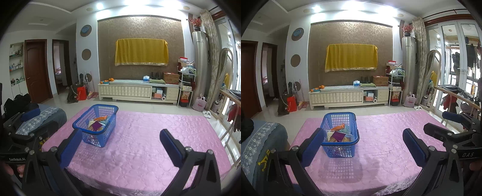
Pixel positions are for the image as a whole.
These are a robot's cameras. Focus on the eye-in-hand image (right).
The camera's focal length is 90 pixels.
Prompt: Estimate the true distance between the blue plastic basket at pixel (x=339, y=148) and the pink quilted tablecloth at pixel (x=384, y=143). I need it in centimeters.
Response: ~25.9 centimeters.

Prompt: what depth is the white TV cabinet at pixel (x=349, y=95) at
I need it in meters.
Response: ~1.775 meters.

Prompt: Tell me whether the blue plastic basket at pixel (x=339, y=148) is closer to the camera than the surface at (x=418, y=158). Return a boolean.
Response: False

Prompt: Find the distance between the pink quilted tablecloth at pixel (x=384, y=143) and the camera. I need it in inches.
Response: ~18.4 inches.

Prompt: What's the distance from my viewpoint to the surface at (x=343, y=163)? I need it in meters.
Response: ~0.335 meters.

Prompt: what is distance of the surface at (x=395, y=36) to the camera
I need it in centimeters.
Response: ~180.0 centimeters.

